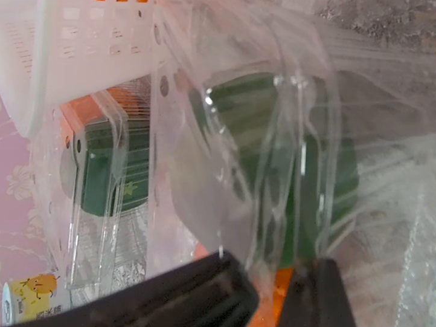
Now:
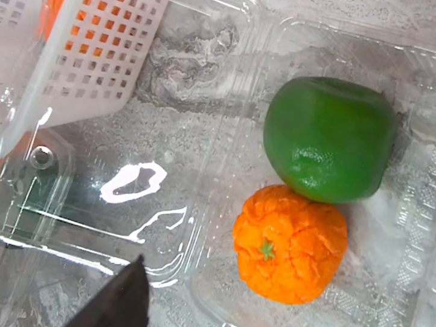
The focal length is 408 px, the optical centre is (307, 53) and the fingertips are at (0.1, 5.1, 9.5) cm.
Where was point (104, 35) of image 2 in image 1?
out of view
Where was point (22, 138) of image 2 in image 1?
[61, 113]
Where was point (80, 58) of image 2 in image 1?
[119, 8]
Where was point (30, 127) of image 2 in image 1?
[55, 105]
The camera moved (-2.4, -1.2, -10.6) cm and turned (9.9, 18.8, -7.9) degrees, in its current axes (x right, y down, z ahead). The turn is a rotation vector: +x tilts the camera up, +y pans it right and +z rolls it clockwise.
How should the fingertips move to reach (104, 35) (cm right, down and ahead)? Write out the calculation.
Match in image 1: out of view, so can't triangulate
Depth ≈ 30.4 cm
Right of the camera = (x - centre x) × depth / focal length = (104 - 307) × 30.4 / 408 = -15.1 cm
Down from the camera = (y - centre y) × depth / focal length = (35 - 53) × 30.4 / 408 = -1.3 cm
Offset = (right, down, depth) - fingertips = (-15.1, -1.3, 30.4) - (0.1, 5.1, 9.5) = (-15.2, -6.4, 20.9) cm
Between the fingers? no
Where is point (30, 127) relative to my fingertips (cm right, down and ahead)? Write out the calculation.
Match in image 1: (55, 105)
Lens distortion: small
Without the rotation = (55, 105) rotated by (-9.9, -18.8, 7.9) degrees = (-218, 150)
Shift in x = -218 - 30 = -248 px
Pixels from centre = -218 - 307 = -525 px
Depth = (focal length × move right - pixels from centre × move ahead) / shift = (408 × (-2.4) - (-525) × (-10.6)) / (-248) = (-979.2 - 5565) / (-248) = -6544.2 / (-248) = 26.4 cm
Right of the camera ≈ -18.0 cm
Down from the camera ≈ 4.5 cm
Offset = (right, down, depth) - fingertips = (-18.0, 4.5, 26.4) - (0.1, 5.1, 9.5) = (-18.1, -0.6, 16.9) cm
Between the fingers? no
